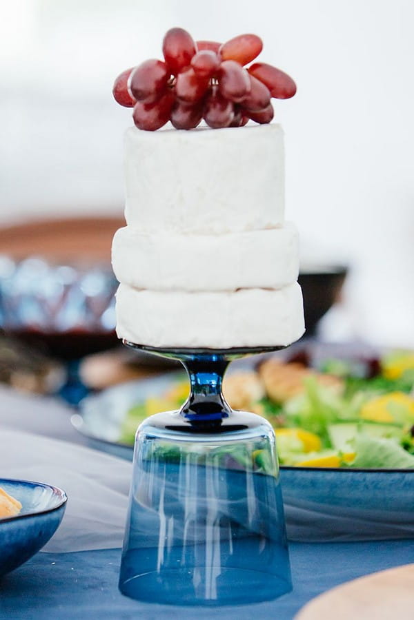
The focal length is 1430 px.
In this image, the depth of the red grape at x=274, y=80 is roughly 27.3 inches.
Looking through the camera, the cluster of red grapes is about 26.6 inches away.
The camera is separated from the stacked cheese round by 26.8 inches.
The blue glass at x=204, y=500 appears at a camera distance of 27.6 inches.
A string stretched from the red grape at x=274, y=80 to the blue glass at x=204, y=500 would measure 8.2 inches.
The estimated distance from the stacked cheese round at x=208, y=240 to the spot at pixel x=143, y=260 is 1.4 inches.
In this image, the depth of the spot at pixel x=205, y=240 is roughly 26.8 inches.
